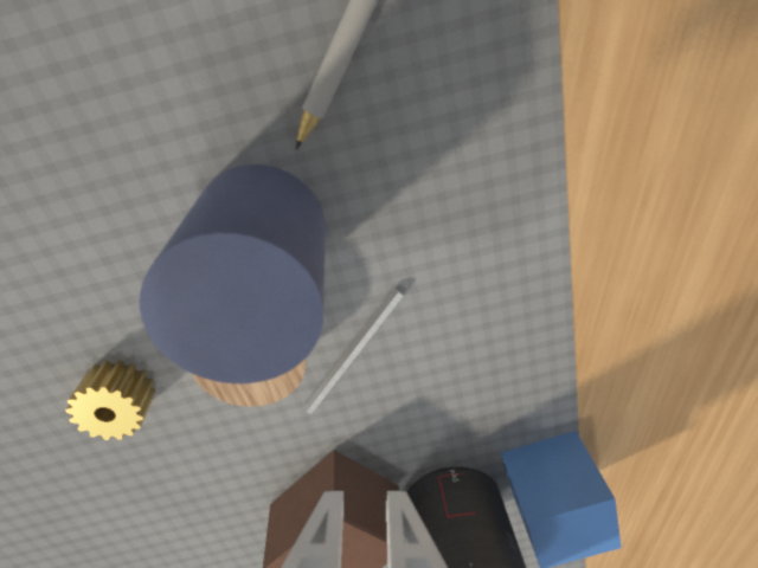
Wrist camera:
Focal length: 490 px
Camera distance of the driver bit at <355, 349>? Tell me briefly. Depth: 8.1 in.
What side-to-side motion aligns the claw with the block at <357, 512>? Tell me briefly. Looks like 0.2 in to the left.
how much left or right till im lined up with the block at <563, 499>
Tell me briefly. I'd say 3.5 in to the right.
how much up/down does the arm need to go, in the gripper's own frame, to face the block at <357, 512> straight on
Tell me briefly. Looks like 3.6 in down.
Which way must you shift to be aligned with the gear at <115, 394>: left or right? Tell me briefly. Left, no doubt.
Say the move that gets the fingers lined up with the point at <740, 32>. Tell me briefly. Translate 4.9 in to the right and 3.9 in up.
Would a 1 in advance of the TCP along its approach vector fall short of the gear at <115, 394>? Yes
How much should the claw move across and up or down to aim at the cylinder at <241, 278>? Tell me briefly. You'd go 1.2 in to the left and 1.7 in up.
